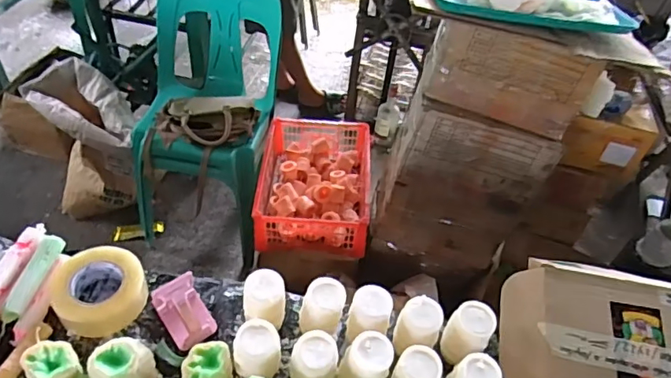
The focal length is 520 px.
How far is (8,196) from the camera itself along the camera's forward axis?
1805 mm

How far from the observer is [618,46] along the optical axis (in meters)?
1.077

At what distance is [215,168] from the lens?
57.46 inches

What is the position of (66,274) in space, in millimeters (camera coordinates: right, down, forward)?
(-415, 132, 808)

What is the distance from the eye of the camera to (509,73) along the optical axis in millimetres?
1183

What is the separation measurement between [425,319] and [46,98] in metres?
1.366

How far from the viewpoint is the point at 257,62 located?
2.406 metres

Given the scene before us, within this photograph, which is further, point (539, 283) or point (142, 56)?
point (142, 56)

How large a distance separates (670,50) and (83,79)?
1.745 meters

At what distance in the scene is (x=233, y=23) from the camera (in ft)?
5.134

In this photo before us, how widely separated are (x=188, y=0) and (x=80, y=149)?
1.986 feet

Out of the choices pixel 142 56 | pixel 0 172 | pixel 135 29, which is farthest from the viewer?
pixel 135 29

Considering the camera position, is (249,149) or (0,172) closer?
(249,149)

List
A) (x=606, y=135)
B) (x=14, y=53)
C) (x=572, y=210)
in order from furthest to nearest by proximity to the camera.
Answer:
(x=14, y=53) > (x=572, y=210) > (x=606, y=135)

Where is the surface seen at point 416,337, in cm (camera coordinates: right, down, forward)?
(11.6, 21.3, 75.3)

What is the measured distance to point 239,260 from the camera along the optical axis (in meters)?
1.713

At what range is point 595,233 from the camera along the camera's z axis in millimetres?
1971

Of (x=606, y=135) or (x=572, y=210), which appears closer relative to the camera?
(x=606, y=135)

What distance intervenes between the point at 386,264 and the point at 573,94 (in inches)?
27.19

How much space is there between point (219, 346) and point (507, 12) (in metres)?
0.801

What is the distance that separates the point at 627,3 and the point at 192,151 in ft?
4.222

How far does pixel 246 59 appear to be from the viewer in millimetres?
2380

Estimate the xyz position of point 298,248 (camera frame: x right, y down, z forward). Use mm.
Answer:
(-102, 162, 1428)
